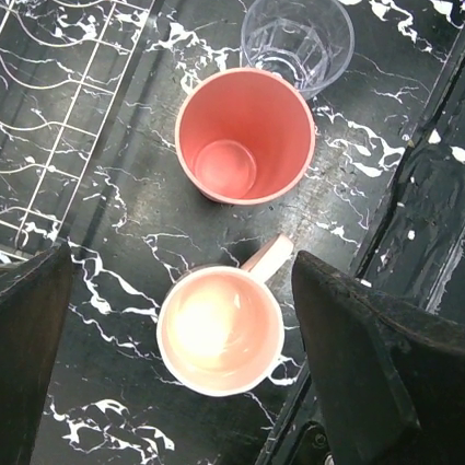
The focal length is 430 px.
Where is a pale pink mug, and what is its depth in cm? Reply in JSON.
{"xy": [220, 333], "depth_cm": 37.7}
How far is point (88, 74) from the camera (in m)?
0.401
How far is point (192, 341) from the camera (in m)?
0.363
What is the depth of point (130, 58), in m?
0.403
